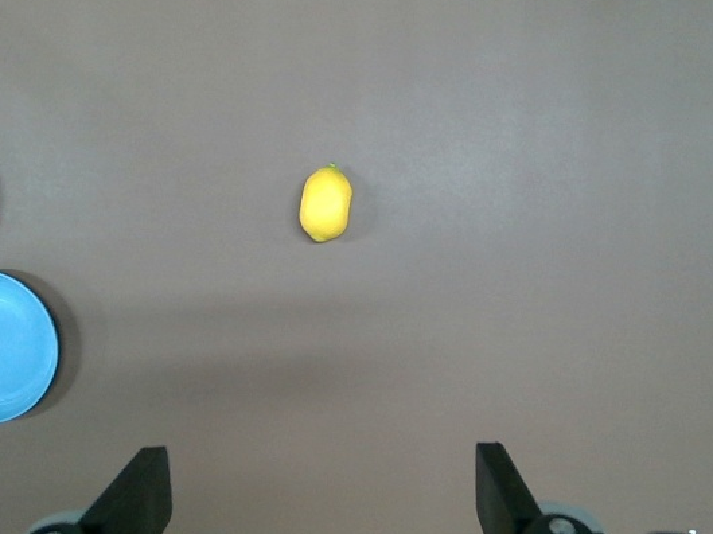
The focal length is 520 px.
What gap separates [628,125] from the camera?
0.625 m

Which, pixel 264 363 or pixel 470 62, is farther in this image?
pixel 264 363

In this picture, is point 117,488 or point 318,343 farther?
point 318,343

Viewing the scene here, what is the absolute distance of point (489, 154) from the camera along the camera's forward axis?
0.633 m

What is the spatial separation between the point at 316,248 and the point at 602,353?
1.252 feet

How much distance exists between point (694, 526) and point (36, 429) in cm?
86.6

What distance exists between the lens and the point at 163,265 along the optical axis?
2.152 feet

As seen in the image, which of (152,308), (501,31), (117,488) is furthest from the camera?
(152,308)

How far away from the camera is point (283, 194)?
644mm

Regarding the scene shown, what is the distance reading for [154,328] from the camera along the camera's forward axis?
664 millimetres

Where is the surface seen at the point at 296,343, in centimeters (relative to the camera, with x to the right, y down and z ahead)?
(-7.6, 9.7, 66.1)

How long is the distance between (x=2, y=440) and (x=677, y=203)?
915 mm

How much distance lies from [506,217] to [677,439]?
0.361 m

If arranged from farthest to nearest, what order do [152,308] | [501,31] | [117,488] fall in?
[152,308] > [501,31] > [117,488]

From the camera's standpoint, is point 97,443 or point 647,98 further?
point 97,443

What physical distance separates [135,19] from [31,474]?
23.68 inches

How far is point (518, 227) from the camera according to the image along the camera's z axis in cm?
64.0

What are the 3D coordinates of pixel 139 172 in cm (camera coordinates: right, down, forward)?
(-27.1, -11.7, 64.6)

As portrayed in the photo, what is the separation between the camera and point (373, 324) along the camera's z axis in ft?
2.153

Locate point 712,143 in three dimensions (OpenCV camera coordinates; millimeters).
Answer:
(433, -151, 625)

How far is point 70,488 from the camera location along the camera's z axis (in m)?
0.687

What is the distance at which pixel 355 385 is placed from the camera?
2.179ft

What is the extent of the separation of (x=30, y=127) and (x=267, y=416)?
0.470 m
